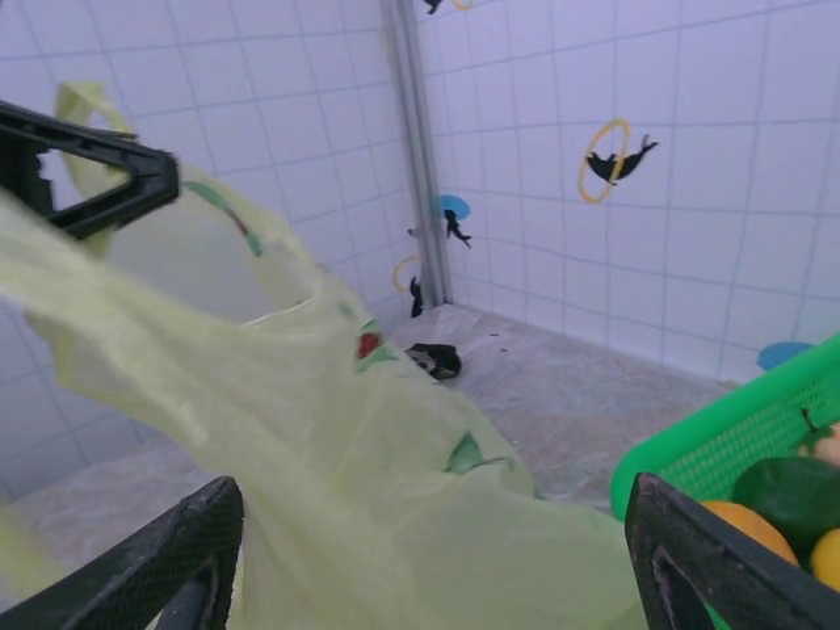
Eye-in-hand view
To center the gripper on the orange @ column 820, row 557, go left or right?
Right, I think.
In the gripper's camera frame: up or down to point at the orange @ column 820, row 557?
Down, in the camera frame.
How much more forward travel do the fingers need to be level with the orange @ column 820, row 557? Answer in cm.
About 14.9 centimetres, forward only.
